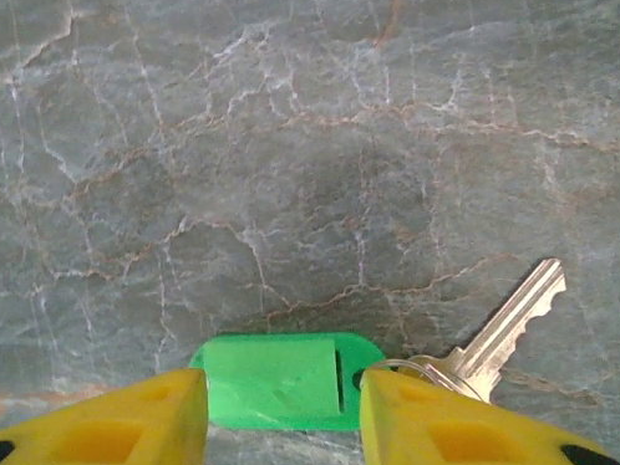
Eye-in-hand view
sensor-to-key at (277,382) distance ... 4 in
viewer distance to the point at (413,343) ... 4 in
distance camera to the point at (547,414) ... 4 in
